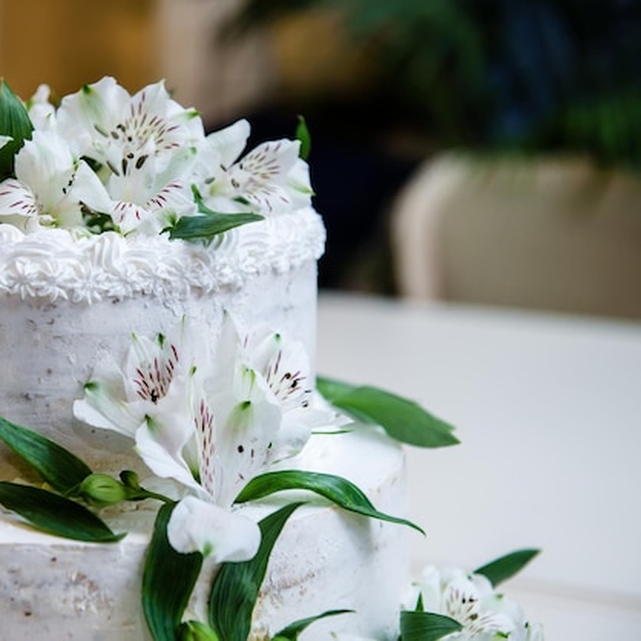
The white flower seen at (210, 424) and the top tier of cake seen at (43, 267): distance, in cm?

My estimate is 6.9cm.

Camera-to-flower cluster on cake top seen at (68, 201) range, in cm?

Somewhere near 63.4cm.

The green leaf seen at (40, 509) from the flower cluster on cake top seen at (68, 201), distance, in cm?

Approximately 9.6cm.

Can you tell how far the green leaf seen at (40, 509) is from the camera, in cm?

Around 61.5cm.

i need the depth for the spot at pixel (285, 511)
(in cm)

61.8cm from the camera.

